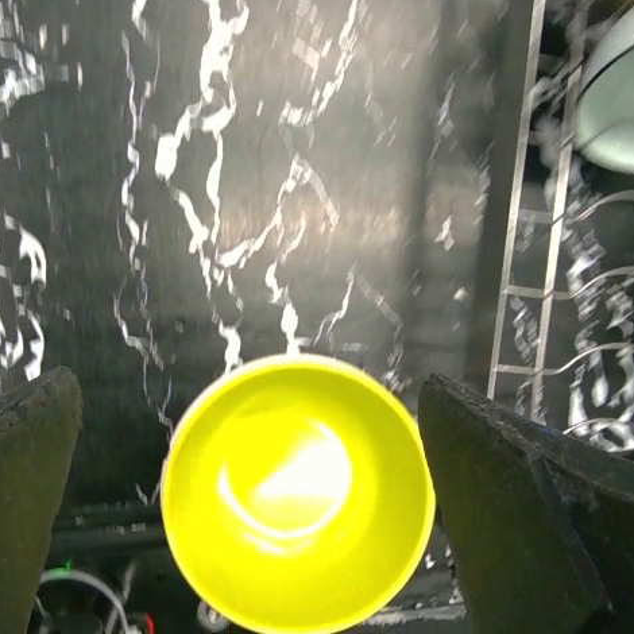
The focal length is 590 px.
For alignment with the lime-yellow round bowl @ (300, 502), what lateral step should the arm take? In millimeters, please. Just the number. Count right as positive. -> +24
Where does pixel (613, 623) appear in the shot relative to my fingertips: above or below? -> below
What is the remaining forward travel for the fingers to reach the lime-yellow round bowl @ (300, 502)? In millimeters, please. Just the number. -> 31
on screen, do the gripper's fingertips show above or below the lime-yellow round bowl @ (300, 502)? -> above
